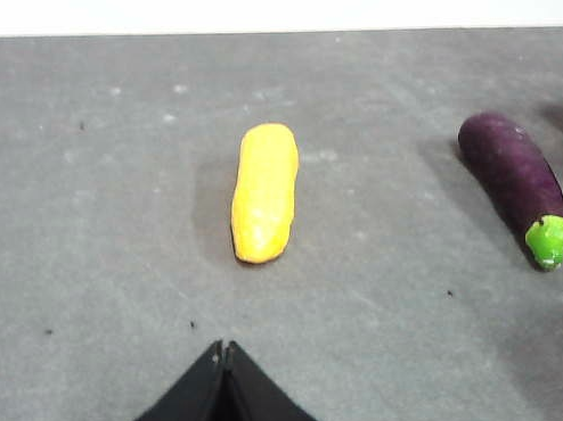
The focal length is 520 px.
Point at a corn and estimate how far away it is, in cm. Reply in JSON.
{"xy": [263, 190], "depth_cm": 31.0}
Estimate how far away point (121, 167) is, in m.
0.387
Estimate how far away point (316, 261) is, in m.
0.308
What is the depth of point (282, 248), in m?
0.301
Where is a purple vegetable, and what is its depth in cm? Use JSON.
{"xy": [514, 184], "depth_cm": 34.3}
